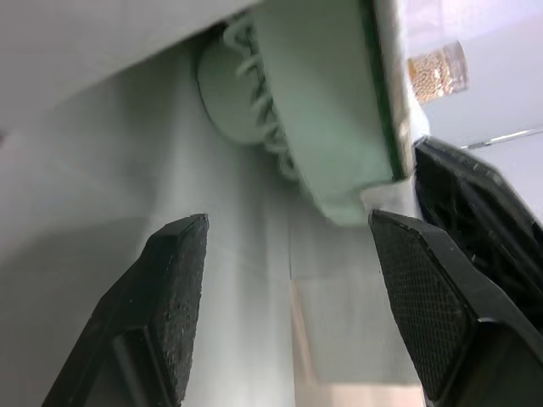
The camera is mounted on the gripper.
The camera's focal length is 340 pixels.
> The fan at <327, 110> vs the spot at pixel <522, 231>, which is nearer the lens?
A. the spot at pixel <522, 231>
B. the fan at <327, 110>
B
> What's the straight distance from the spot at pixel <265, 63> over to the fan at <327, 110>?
1.9 cm
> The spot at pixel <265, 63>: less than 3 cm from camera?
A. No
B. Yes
A
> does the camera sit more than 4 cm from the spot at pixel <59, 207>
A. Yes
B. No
A
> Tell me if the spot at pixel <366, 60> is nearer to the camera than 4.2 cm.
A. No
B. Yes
A
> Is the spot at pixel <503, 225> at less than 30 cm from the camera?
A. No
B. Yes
B
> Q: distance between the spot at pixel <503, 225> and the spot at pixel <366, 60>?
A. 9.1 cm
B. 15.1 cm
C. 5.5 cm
A
